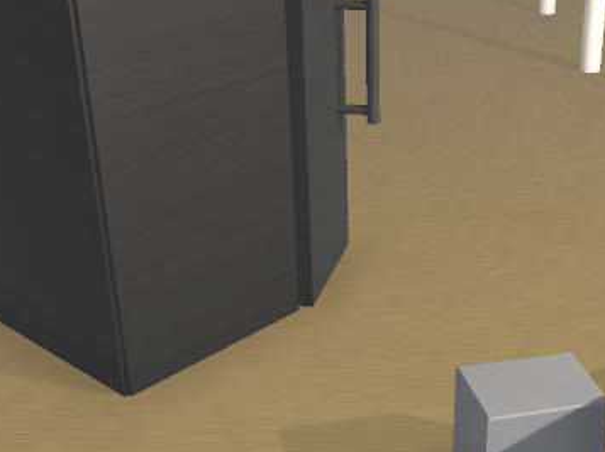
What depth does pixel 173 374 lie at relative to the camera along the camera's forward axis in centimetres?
71.9

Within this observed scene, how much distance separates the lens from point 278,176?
0.744 metres

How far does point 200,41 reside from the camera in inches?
25.94

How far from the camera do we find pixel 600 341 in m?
0.737

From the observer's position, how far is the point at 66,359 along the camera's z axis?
0.739 metres

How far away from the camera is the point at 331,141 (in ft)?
2.671

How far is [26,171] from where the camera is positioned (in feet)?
2.260
